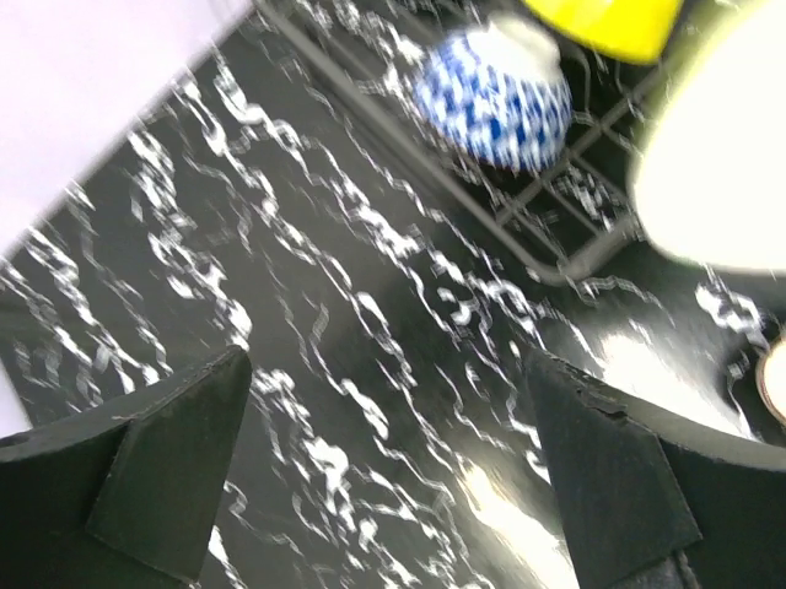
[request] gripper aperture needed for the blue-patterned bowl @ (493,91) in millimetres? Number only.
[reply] 102
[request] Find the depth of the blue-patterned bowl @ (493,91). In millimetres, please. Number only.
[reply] 291
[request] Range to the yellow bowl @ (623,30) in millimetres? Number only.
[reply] 298
